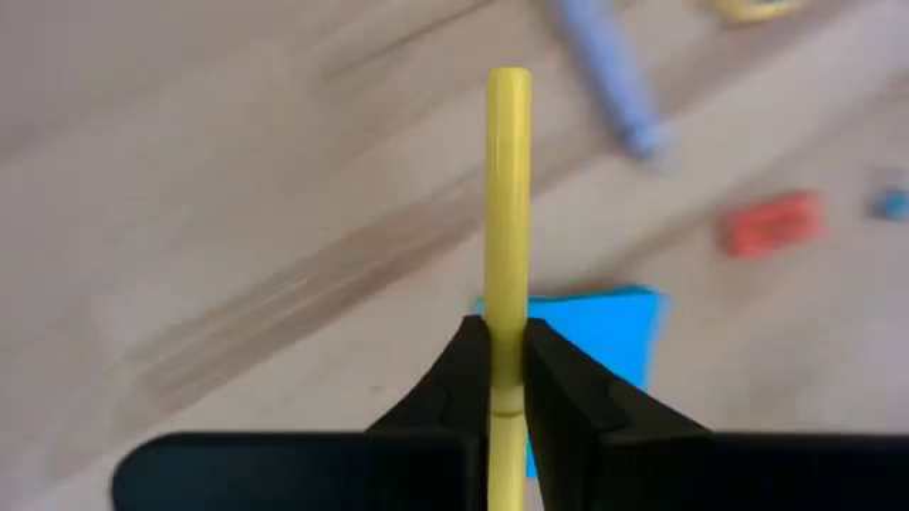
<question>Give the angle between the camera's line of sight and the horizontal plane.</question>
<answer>74 deg</answer>
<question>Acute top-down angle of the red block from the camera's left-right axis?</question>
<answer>14 deg</answer>
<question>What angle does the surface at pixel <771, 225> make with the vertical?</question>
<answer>88 deg</answer>
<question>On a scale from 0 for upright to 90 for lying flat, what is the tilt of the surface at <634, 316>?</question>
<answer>84 deg</answer>
